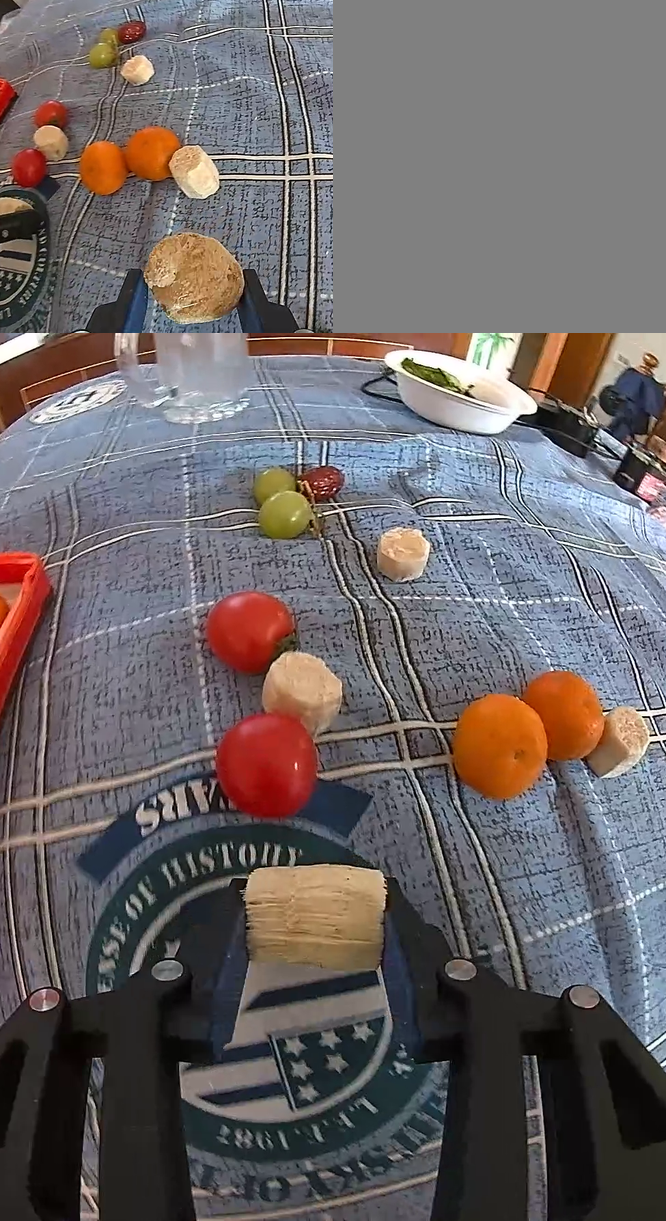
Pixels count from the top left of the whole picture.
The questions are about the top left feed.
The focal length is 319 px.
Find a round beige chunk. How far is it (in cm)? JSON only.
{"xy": [195, 277], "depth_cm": 10.3}
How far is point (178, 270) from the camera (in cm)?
10.5
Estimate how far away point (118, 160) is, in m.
0.205
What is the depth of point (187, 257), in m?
0.107
